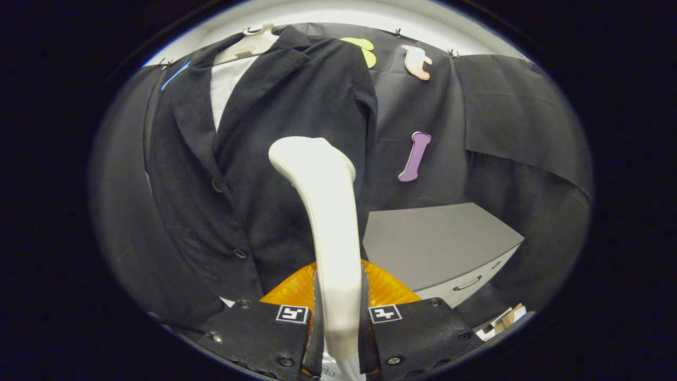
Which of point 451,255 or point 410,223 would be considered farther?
point 410,223

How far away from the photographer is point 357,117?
0.713 feet

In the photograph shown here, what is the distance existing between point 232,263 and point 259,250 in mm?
64

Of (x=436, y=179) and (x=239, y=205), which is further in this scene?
(x=436, y=179)

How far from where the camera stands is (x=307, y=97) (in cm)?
18.9

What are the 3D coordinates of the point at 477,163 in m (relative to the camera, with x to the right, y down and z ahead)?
(0.826, -0.202, 0.784)

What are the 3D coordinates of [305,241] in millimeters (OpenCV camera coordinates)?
(-56, 82, 239)

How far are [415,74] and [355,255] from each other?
100.2 cm

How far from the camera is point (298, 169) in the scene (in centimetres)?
12.1

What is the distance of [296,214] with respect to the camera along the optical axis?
0.224m

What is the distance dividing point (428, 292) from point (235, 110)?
17.38 inches

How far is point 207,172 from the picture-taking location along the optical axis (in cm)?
16.8

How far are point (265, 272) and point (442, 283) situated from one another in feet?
1.038

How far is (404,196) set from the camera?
2.986 ft

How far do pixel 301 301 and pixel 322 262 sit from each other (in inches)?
1.40

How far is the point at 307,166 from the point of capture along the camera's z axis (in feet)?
0.396

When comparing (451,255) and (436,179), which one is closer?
(451,255)

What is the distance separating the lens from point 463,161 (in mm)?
848

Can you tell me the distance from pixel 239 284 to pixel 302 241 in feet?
0.527

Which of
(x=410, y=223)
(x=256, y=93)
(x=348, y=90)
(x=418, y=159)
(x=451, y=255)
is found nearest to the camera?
(x=256, y=93)

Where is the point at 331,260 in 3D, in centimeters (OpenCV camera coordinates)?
(-0.7, 5.1, 10.3)

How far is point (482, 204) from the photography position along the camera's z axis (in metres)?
0.776

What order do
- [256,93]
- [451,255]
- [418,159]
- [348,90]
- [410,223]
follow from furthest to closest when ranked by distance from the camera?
[418,159]
[410,223]
[451,255]
[348,90]
[256,93]
